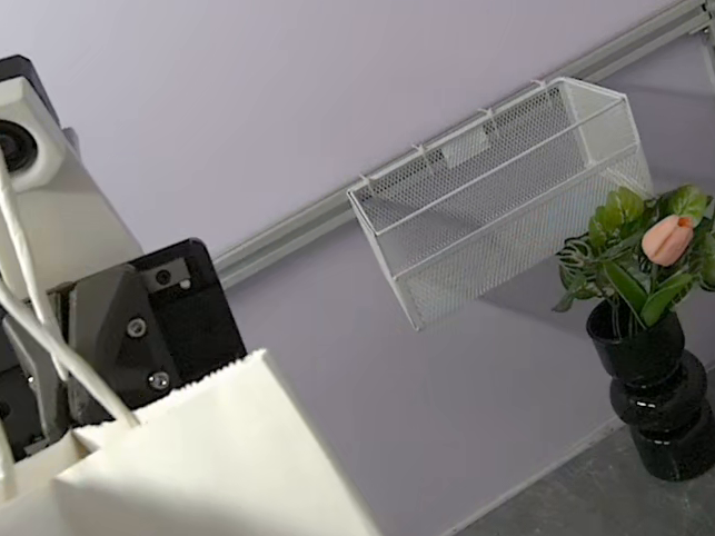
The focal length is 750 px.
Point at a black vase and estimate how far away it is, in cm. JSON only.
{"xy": [655, 394], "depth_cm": 75.8}
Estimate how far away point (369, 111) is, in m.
0.776
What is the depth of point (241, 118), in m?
0.743
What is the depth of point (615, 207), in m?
0.685
